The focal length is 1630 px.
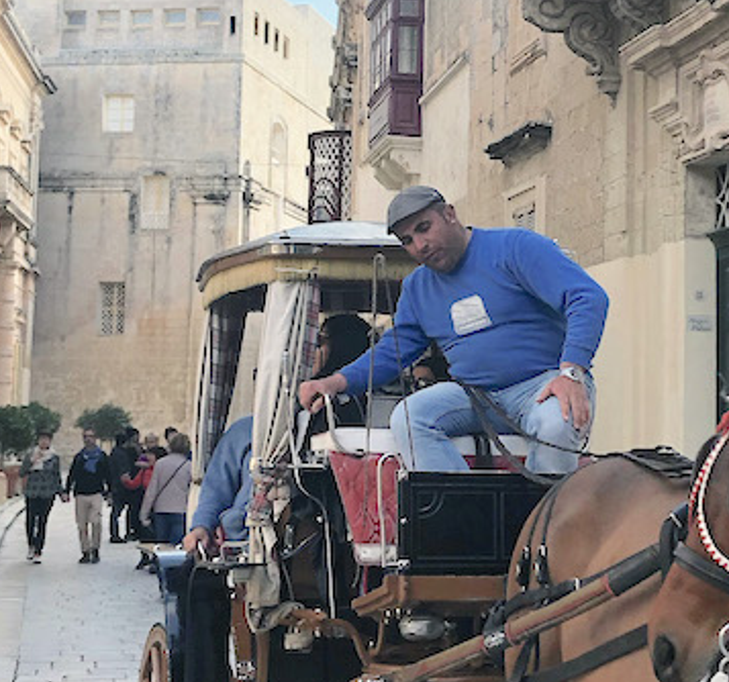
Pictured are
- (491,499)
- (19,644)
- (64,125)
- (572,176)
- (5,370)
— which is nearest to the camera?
(491,499)

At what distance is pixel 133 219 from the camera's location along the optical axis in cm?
5454

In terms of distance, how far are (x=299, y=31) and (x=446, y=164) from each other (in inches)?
1620

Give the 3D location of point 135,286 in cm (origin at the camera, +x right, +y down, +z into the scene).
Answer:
(-749, -177, 5385)

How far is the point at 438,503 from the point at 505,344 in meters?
0.61

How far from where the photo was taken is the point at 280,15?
201 feet

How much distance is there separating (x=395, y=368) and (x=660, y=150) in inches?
406

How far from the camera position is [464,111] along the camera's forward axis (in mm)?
22679

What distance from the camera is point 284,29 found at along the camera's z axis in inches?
2439

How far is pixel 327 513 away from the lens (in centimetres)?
518

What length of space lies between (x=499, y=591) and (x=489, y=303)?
90cm

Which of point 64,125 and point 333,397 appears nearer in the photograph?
point 333,397

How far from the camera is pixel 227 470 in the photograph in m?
6.07

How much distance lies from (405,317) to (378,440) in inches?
21.4

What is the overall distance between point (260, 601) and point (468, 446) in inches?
33.1

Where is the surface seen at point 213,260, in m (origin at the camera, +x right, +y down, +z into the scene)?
(-0.63, -0.34, 6.90)

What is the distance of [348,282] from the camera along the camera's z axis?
6.20 m

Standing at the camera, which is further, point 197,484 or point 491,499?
point 197,484

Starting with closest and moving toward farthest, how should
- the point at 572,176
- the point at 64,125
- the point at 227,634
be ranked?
the point at 227,634 → the point at 572,176 → the point at 64,125

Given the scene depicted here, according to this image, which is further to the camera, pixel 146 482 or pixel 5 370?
pixel 5 370

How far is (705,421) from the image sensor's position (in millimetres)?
14603

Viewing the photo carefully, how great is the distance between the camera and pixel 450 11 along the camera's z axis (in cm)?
2348

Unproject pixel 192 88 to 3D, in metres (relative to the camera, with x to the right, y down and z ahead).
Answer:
(-5.85, -8.63, 56.09)
